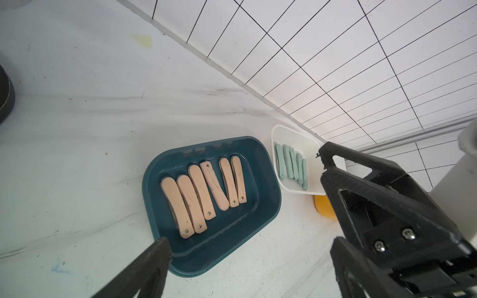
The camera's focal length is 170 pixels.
How far is the blue box at (268,206) from the end effector fingertips? Use cm. Roughly is fine.
=> 29 cm
How far are you from the white box at (284,134)? Measure from the fingertips. Use cm. Roughly is fine.
=> 42 cm
Robot, is the mint knives at (290,167) under 82 cm from your finger tips? Return a boolean.
=> true
